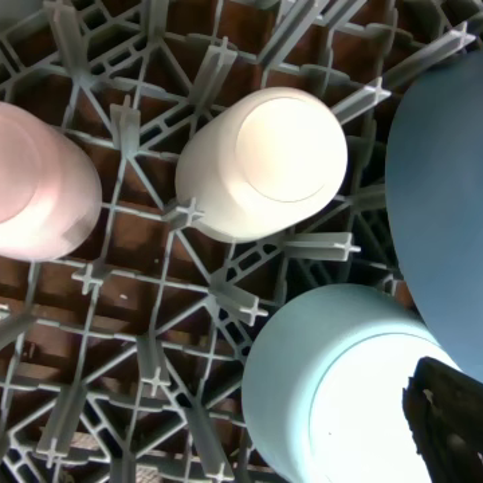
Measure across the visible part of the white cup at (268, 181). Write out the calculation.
True span ≈ 5.5 cm
Edges: (231, 107), (290, 225)
Apparent span = √((290 - 231)² + (225 - 107)²) = 132 px
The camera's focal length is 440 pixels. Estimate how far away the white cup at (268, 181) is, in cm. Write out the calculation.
Depth = focal length × true span / apparent span = 440 × 5.5 / 132 = 18.3 cm
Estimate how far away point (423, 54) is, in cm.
22.9
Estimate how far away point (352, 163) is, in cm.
27.7
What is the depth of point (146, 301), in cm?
28.0
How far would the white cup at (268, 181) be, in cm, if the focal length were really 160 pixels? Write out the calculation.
Depth = focal length × true span / apparent span = 160 × 5.5 / 132 = 6.7 cm
